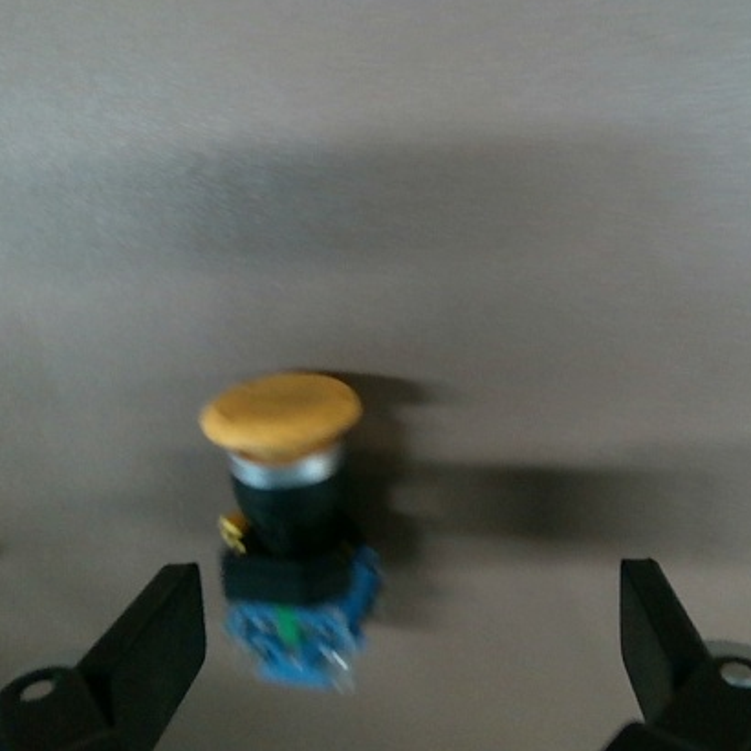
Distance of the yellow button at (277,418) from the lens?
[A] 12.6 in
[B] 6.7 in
[B] 6.7 in
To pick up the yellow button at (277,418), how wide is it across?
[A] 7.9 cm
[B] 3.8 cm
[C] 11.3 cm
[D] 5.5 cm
[B] 3.8 cm
